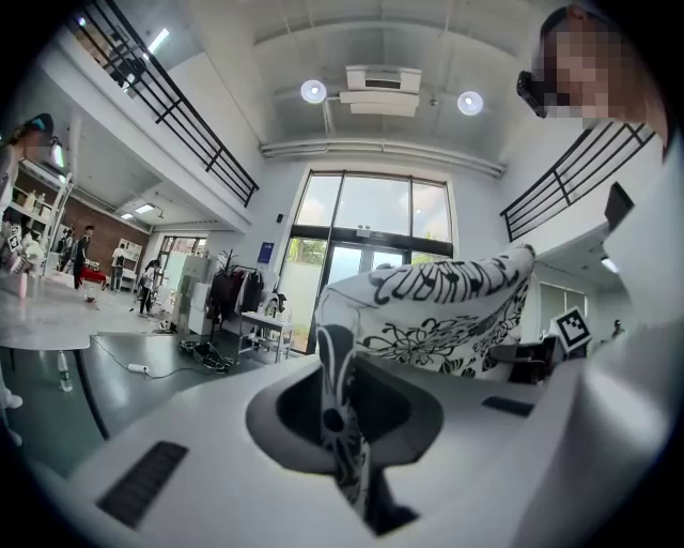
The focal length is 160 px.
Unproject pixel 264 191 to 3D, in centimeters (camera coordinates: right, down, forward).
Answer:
(-185.5, -204.9, 353.0)

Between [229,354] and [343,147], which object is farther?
[343,147]

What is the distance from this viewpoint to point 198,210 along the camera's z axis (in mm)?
2934

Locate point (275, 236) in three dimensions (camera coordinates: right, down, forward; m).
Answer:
(-1.335, -0.784, 3.174)

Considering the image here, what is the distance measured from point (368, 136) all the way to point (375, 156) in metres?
0.629

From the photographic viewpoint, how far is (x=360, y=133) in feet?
10.907

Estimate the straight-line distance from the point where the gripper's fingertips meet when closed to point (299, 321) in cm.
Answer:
314.5

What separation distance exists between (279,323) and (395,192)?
361.3 cm

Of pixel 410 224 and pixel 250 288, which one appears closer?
pixel 250 288

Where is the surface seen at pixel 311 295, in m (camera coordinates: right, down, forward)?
(-0.549, 0.438, 3.115)

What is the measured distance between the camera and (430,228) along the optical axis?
311.2 centimetres

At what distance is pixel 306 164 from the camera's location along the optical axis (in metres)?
3.580

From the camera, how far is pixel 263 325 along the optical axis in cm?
199.8

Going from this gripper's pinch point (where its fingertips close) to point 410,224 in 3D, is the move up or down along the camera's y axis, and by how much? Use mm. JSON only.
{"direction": "up", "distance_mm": 1093}

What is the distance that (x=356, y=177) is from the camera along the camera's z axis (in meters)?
3.662

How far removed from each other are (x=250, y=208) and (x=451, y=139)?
5.549 m

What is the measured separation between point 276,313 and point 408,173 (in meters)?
4.136

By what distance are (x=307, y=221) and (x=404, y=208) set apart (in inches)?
86.94

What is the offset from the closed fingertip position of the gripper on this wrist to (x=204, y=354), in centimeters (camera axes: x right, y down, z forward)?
(-180.4, 102.9, 153.0)

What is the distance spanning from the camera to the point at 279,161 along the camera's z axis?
12.237 feet

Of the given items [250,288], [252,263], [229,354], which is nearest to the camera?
[229,354]

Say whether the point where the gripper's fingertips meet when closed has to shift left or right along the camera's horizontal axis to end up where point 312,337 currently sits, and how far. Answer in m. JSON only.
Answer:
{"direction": "left", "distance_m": 0.511}

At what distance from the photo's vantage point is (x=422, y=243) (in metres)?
3.000

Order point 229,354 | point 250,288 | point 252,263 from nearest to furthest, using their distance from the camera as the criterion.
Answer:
1. point 229,354
2. point 250,288
3. point 252,263

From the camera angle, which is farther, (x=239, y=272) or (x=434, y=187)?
(x=434, y=187)

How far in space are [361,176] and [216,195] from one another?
3219mm

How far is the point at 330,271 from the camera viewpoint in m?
3.199
